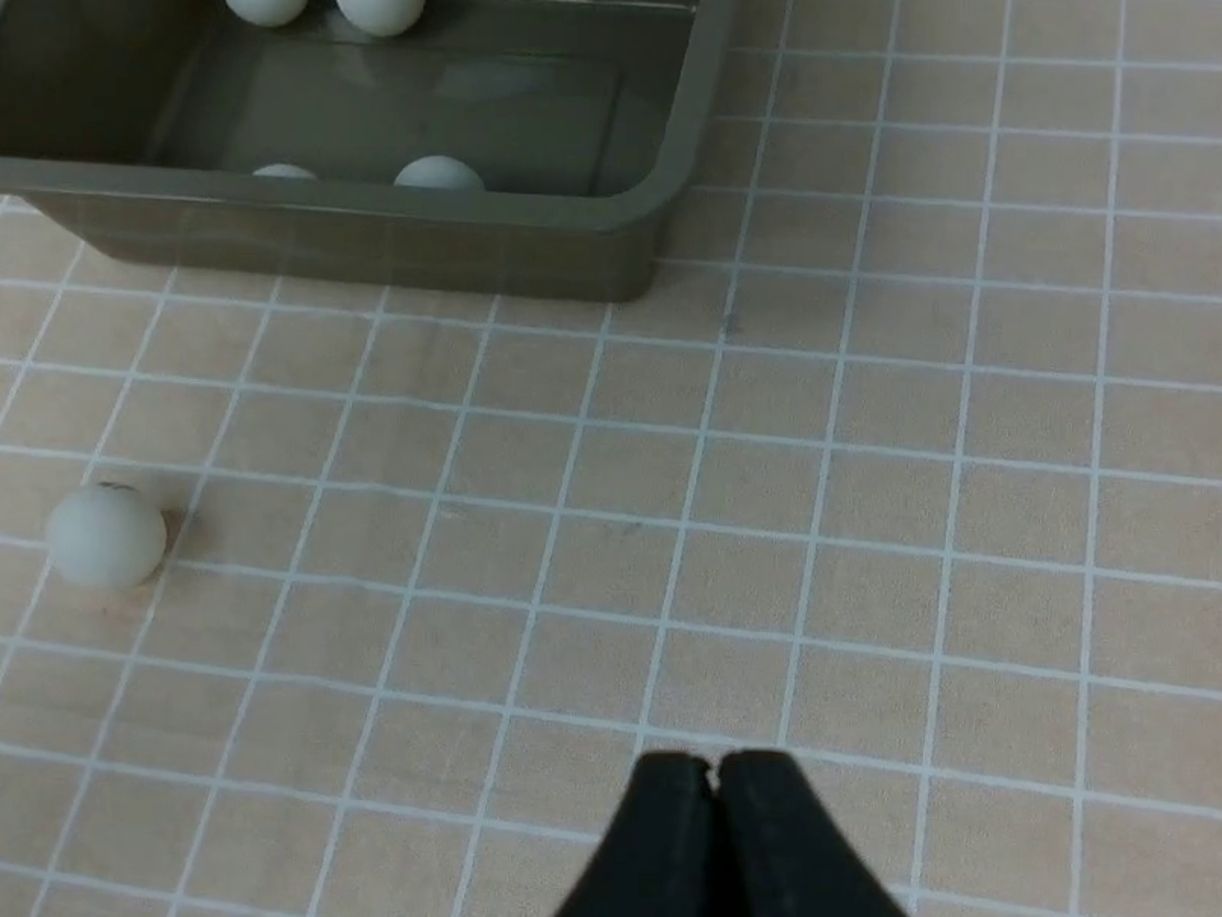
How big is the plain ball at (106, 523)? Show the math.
Physical span ≈ 3.8 cm
Edges: (106, 484), (106, 587)
Span in pixels = 587 - 484 = 103 px
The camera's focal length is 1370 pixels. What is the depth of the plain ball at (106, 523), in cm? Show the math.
Distance from the camera = focal length · physical span / span in pixels = 1370 · 3.8 / 103 = 50.5 cm
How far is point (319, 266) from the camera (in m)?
0.563
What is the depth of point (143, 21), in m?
0.622
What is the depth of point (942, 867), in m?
0.437
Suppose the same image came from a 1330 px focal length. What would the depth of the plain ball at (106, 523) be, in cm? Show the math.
Distance from the camera = focal length · physical span / span in pixels = 1330 · 3.8 / 103 = 49.1 cm
